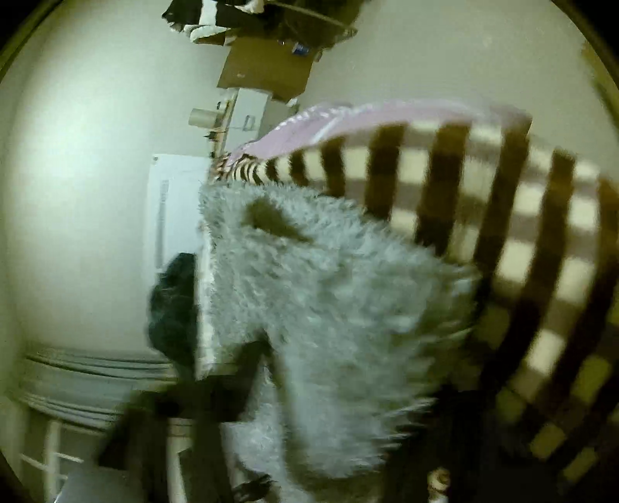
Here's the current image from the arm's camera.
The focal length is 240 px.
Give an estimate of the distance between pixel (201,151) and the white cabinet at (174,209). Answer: Approx. 0.53 meters.
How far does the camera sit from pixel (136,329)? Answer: Approx. 1.95 meters.
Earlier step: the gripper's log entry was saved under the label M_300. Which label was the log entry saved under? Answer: M_300
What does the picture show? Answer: A sideways, blurry view of a bedroom, with a fluffy grey fabric item and a brown and cream checkered cloth on what looks like a bed.
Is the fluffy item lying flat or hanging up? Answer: Lying flat
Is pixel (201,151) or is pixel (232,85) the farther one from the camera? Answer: Pixel (201,151).
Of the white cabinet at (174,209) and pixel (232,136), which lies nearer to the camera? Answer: Pixel (232,136).
